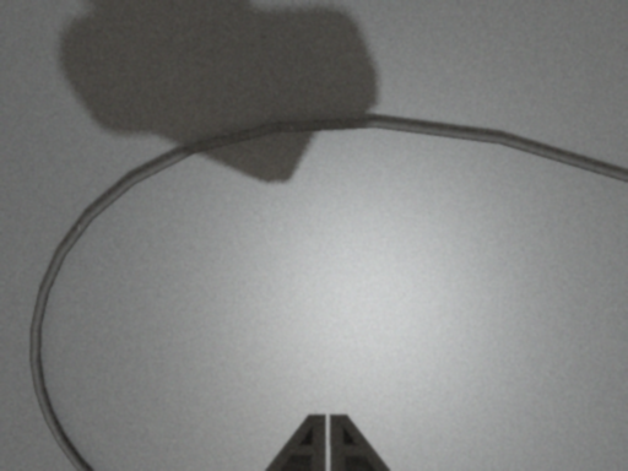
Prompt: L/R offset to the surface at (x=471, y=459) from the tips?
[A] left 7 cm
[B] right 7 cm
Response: [B]

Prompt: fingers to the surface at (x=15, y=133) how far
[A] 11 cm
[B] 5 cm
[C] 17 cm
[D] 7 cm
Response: [C]

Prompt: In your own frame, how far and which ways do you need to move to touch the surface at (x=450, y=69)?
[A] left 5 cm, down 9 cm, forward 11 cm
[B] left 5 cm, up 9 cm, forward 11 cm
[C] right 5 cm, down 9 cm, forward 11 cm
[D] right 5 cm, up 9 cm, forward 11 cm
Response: [D]

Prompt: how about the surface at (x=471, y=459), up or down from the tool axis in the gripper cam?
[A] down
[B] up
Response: [A]

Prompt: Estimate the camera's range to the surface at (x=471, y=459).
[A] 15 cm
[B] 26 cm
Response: [B]

